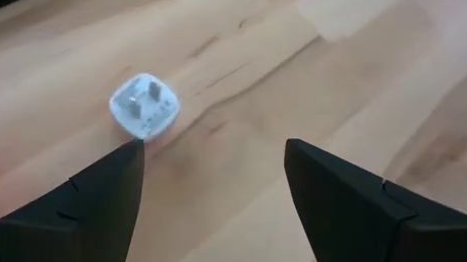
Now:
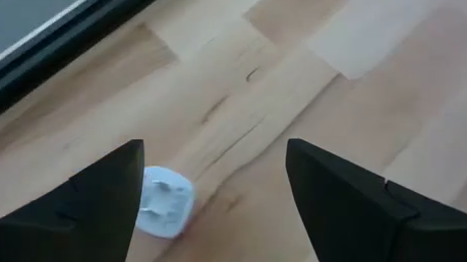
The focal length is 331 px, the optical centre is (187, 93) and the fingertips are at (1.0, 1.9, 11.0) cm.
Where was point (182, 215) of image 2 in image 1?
[161, 124]
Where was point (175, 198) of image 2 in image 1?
[160, 109]
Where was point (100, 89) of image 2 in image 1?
[97, 9]
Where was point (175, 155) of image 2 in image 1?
[166, 78]
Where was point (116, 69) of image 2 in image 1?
out of view
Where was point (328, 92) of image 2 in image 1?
[308, 49]
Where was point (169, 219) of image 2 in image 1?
[147, 124]
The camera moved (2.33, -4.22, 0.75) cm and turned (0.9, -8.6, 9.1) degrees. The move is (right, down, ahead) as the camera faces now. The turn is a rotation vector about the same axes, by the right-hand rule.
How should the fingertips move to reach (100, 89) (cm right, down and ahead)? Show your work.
Match in image 1: (97, 9)
Lens distortion: small
Without the rotation = (97, 9) rotated by (-0.9, 8.6, -9.1) degrees = (137, 28)
Disparity in y = 28 - 89 = -61 px
Pixels from centre = 28 - 93 = -65 px
Depth = (focal length * move down - pixels from centre * move ahead) / disparity = (331 * (-4.22) - (-65) * 0.75) / (-61) = (-1396.82 - (-48.75)) / (-61) = -1348.07 / (-61) = 22.1 cm
Right of the camera = (x - centre x) * depth / focal length = (100 - 187) * 22.1 / 331 = -5.8 cm
Down from the camera = (y - centre y) * depth / focal length = (89 - 93) * 22.1 / 331 = -0.3 cm
From the fingertips = (right, down, depth) - fingertips = (-5.8, -0.3, 22.1) - (1.0, 1.9, 11.0) = (-6.8, -2.2, 11.1) cm
Would the fingertips close on that exact spot? no
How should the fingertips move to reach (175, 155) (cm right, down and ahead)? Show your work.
Match in image 1: (166, 78)
Lens distortion: small
Without the rotation = (166, 78) rotated by (-0.9, 8.6, -9.1) degrees = (214, 83)
Disparity in y = 83 - 155 = -72 px
Pixels from centre = 83 - 93 = -10 px
Depth = (focal length * move down - pixels from centre * move ahead) / disparity = (331 * (-4.22) - (-10) * 0.75) / (-72) = (-1396.82 - (-7.5)) / (-72) = -1389.32 / (-72) = 19.3 cm
Right of the camera = (x - centre x) * depth / focal length = (175 - 187) * 19.3 / 331 = -0.7 cm
Down from the camera = (y - centre y) * depth / focal length = (155 - 93) * 19.3 / 331 = 3.6 cm
From the fingertips = (right, down, depth) - fingertips = (-0.7, 3.6, 19.3) - (1.0, 1.9, 11.0) = (-1.7, 1.7, 8.3) cm
Would the fingertips close on that exact spot? no
